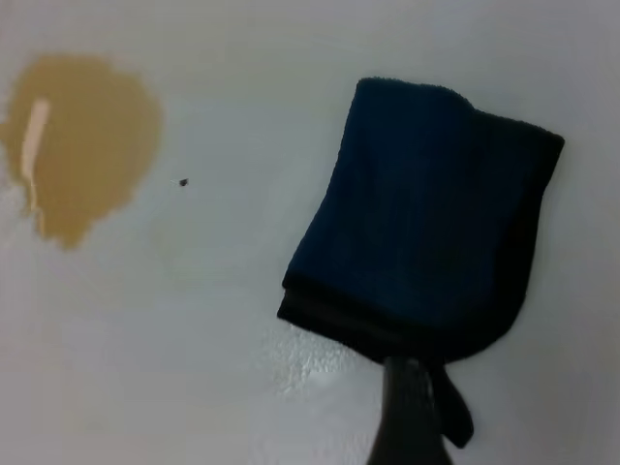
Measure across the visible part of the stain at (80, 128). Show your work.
Physical span ≈ 8.9 cm
Endpoints: (36, 219), (112, 66)
Span in pixels = √((112 − 36)² + (219 − 66)²) = 171 px
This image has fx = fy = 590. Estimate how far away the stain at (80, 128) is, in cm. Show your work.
Distance = focal length × physical span / span in pixels = 590 × 8.9 / 171 = 30.7 cm
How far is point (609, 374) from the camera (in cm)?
26.7
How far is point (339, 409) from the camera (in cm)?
27.8
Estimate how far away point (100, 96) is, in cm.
31.0
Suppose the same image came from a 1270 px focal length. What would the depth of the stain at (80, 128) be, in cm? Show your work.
Distance = focal length × physical span / span in pixels = 1270 × 8.9 / 171 = 66.1 cm
